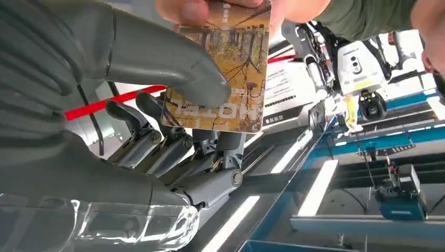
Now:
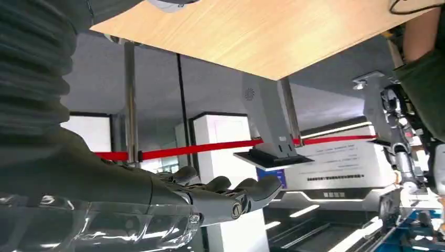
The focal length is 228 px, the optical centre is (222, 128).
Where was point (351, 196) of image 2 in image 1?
[288, 117]
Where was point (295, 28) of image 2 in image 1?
out of view
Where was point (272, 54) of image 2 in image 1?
out of view
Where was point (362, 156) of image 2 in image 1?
[291, 78]
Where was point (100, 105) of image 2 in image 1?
out of view
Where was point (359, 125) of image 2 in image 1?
[285, 49]
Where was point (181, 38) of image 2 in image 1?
out of view
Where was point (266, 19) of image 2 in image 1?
out of view
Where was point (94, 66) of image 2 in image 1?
out of view
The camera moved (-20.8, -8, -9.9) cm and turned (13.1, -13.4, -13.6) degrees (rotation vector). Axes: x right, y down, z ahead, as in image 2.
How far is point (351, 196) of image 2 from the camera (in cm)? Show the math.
Same point in image 1: (288, 117)
Lens distortion: small
Corrected for the turn = (288, 117) rotated by (-13.1, 13.4, 13.6) degrees = (348, 196)
Shift in x = 348 - 351 = -3 px, too small to triangulate
Estimated depth ≈ 691.1 cm
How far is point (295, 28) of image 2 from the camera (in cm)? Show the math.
Same point in image 1: out of view, so can't triangulate
Estimated depth ≈ 46.1 cm
